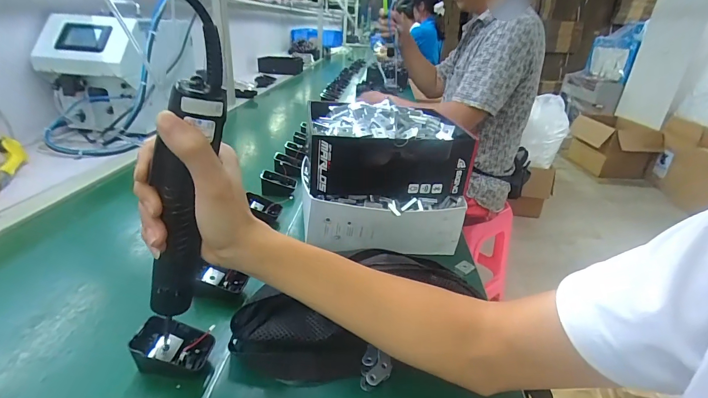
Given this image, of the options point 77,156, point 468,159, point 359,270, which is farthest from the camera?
point 77,156

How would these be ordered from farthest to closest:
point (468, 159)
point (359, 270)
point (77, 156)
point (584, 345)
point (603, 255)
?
point (603, 255) → point (77, 156) → point (468, 159) → point (359, 270) → point (584, 345)

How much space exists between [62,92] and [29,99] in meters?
0.067

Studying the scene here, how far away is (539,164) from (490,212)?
1.174 m

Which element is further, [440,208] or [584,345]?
[440,208]

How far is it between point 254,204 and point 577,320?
492mm

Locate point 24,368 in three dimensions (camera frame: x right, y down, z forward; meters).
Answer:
(-0.309, 0.159, 0.335)

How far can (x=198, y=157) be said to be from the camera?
244mm

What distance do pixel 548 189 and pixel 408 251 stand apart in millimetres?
1975

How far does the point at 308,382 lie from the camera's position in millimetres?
342

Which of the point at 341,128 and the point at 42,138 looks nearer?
the point at 341,128

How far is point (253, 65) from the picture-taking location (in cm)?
238.3

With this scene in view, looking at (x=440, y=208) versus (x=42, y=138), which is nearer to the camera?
(x=440, y=208)

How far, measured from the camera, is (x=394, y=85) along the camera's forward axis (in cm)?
132.3

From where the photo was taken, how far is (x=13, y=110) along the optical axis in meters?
0.784

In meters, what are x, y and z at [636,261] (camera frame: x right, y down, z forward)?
(0.191, 0.043, 0.241)

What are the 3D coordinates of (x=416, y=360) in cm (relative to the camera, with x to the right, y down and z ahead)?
(5.7, 14.7, 32.3)

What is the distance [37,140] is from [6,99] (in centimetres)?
9.8

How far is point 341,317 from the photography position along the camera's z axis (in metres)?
0.320

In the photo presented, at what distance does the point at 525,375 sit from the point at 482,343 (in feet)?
0.137

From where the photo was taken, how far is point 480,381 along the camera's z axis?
32.1 cm

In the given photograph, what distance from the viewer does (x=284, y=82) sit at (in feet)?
6.366

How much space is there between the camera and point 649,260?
232 millimetres
